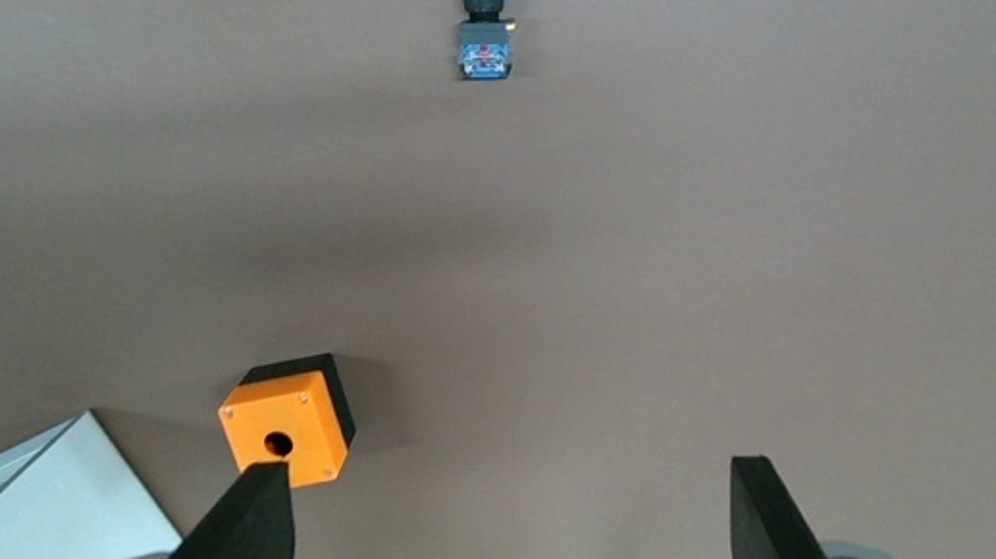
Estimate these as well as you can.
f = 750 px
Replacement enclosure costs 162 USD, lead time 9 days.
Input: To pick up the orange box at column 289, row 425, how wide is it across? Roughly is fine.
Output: 92mm.
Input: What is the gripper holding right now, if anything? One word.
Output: Nothing
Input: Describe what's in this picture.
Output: A gripper's two dark fingers are over a plain grey-brown surface with an orange and black box that has a round hole, part of a pale box-like object at the lower left, and a small dark item with a blue face at the top.
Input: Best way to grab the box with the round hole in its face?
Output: Grip it by two opposite sides.
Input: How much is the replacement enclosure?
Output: The replacement enclosure costs 162 USD.
